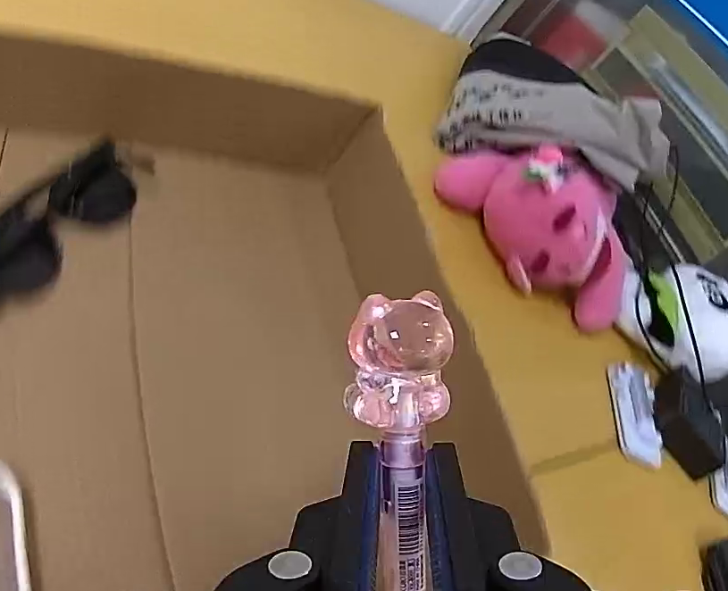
**Question:** If I'm looking through this camera, how far away is the spot at pixel column 325, row 403?
**Answer:** about 33.8 centimetres

**Question:** What's the depth of the panda toy @ column 700, row 324 in this frame?
**Answer:** about 55.7 centimetres

**Question:** What's the distance from my viewpoint to the pink plush toy @ column 548, row 226?
**Answer:** about 49.5 centimetres

**Question:** Camera-wise, the cardboard box @ column 352, row 163 or the spot at pixel column 171, row 263, which is closer?
**Answer:** the spot at pixel column 171, row 263

**Question:** Of the two, the desk @ column 539, row 413 and the spot at pixel column 63, row 342, which one is farther back?
**Answer:** the desk @ column 539, row 413

**Question:** Estimate the distance from the camera to the spot at pixel column 724, row 521.
**Answer:** about 51.7 centimetres

**Question:** How far is the spot at pixel column 514, row 166 from where the picture was taken?
**Answer:** about 55.7 centimetres

**Question:** Please verify whether the lens is less than 10 centimetres from the spot at pixel column 170, row 322. Answer yes or no.
**Answer:** no

